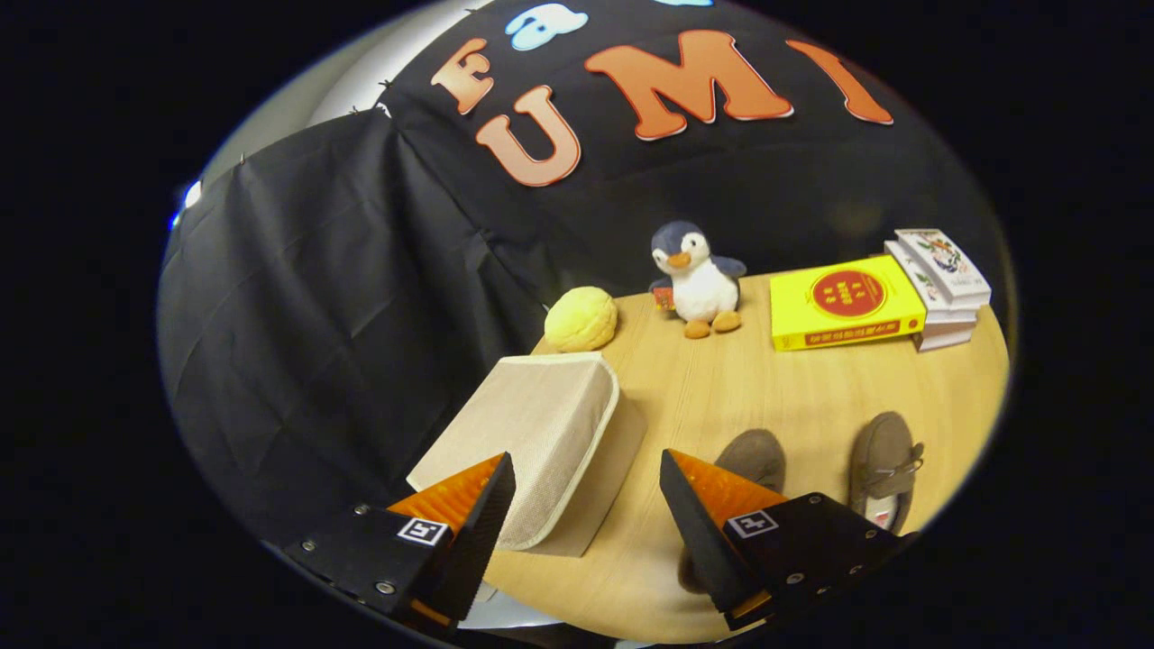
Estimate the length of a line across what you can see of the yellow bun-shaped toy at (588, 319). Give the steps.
Actual size ≈ 15.2 cm
Opposite edges: (545, 319), (618, 319)
Apparent size = 618 − 545 = 73 px
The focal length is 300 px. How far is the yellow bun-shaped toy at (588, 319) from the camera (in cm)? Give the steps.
Depth = focal length × actual size ÷ apparent size = 300 × 15.2 ÷ 73 = 62.5 cm
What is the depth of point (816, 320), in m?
0.349
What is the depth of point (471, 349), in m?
1.027
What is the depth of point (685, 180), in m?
0.552
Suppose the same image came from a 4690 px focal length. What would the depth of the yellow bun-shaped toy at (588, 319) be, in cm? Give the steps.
Depth = focal length × actual size ÷ apparent size = 4690 × 15.2 ÷ 73 = 976.5 cm
